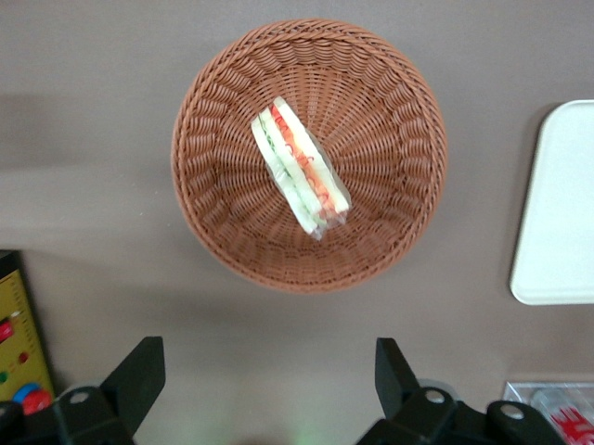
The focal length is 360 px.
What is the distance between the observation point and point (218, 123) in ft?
1.322

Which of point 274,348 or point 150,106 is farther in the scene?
point 274,348

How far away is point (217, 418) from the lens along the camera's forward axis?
580 mm

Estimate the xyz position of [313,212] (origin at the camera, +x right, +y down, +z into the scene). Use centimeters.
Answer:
(1.2, -1.3, 32.2)

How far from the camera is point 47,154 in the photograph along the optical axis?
431mm

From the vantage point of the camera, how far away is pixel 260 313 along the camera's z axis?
0.510m

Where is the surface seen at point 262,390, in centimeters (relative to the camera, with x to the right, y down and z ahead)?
(-5.8, 25.5, 55.9)

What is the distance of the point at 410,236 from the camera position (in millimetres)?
406

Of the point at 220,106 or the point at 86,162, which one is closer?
the point at 220,106

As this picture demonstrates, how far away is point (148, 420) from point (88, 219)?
34.7cm

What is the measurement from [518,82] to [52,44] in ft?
1.697

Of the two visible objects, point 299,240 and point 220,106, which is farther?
point 299,240

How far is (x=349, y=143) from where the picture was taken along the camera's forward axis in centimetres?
40.8

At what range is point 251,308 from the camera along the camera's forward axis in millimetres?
507

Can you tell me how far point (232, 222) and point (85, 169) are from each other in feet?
0.627

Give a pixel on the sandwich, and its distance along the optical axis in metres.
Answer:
(299,166), 0.342 metres

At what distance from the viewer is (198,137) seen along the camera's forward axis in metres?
0.388

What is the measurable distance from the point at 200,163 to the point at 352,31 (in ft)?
0.682
